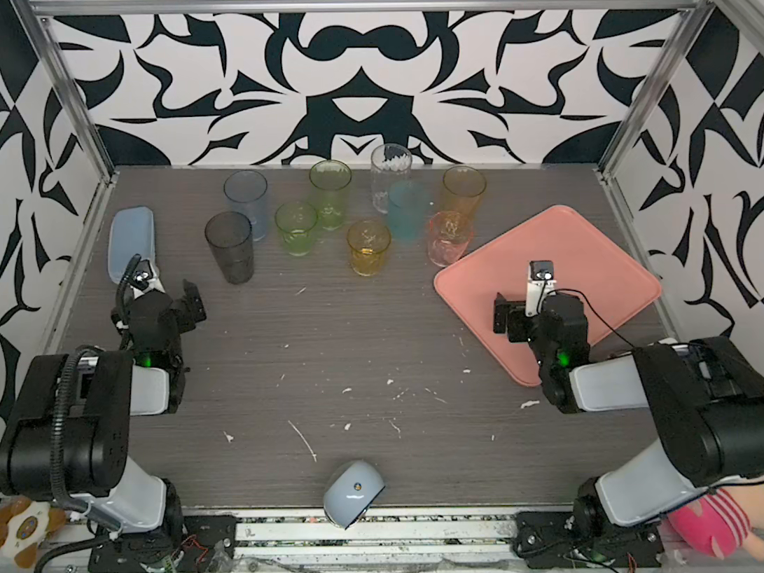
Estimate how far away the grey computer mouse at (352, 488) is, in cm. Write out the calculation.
Edges: (327, 514), (377, 463)
Real size ≈ 9.5 cm
Size in pixels = √((377 − 327)² + (514 − 463)²) = 71 px
Focal length ≈ 530 px
Distance = focal length × real size / size in pixels = 530 × 9.5 / 71 = 70.9 cm
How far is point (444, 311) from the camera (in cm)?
100.4
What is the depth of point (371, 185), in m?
1.115
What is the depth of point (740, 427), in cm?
46.9
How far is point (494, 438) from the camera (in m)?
0.853
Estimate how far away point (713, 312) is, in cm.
94.3
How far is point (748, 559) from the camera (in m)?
0.709
